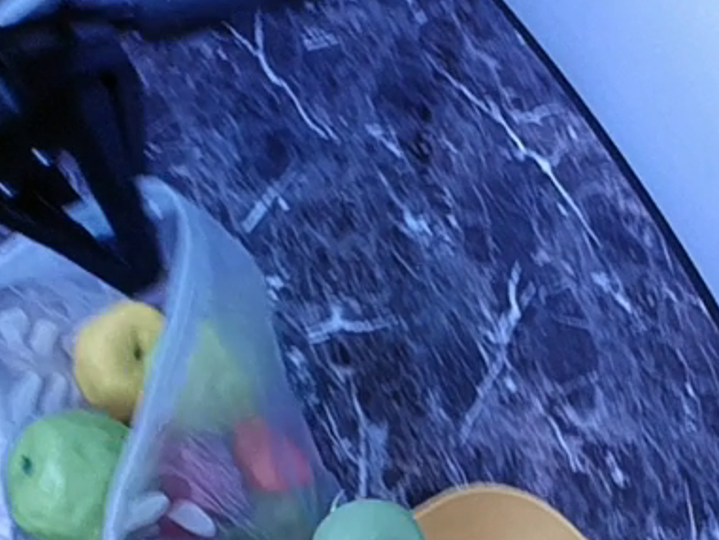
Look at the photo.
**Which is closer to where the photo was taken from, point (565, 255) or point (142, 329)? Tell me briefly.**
Going with point (142, 329).

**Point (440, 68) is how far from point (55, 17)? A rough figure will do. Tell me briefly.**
About 0.55 metres apart.

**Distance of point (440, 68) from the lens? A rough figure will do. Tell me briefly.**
It's about 0.68 metres away.

